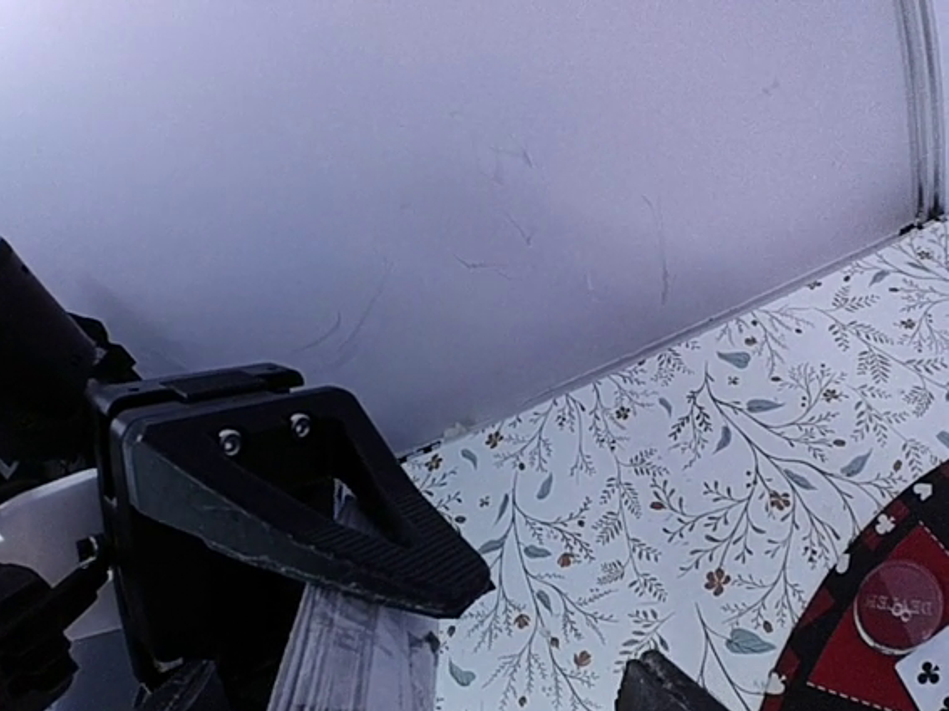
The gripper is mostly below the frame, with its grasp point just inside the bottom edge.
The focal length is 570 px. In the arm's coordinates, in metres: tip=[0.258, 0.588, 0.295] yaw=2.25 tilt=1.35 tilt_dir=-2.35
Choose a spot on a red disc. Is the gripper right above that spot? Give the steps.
Red disc: pixel (887, 619)
Going straight down, the gripper lands at: (423, 691)
Error right in the image ≈ 0.176 m
Error up in the image ≈ 0.064 m
Image right, in the arm's axes = (cos(yaw), sin(yaw)) = (cos(2.25), sin(2.25)) = (-0.628, 0.778)
Image up, in the arm's axes = (-sin(yaw), cos(yaw)) = (-0.778, -0.628)
Move = error right × image right + error up × image up = 0.176 × (-0.628, 0.778) + 0.064 × (-0.778, -0.628) = (-0.160, 0.097) m
Goal = tip + move = (0.258, 0.588) + (-0.160, 0.097) = (0.098, 0.685) m
Distance to move = √((-0.160)² + 0.097²) = 0.187 m
Lined up (within 0.02 m)? 0.187 ≥ 0.02, so no
